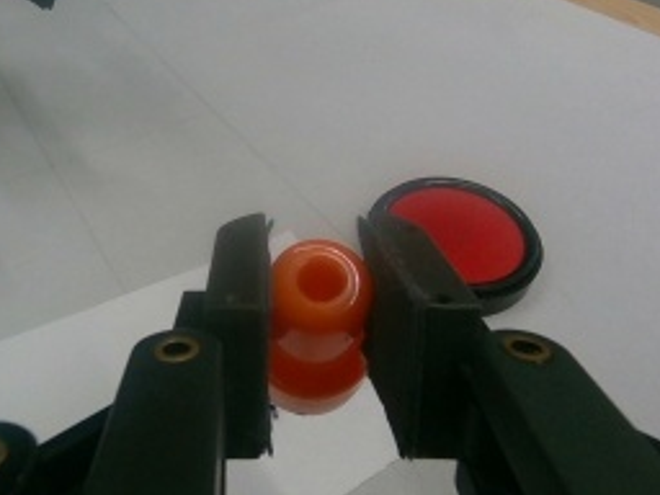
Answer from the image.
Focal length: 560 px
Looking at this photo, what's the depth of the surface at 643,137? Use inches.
12.3 inches
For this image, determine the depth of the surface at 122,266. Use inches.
8.8 inches
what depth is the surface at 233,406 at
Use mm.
75 millimetres
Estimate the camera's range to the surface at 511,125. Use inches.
12.4 inches
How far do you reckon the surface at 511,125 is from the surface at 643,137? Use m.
0.068 metres
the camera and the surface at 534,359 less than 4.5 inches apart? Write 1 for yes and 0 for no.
1
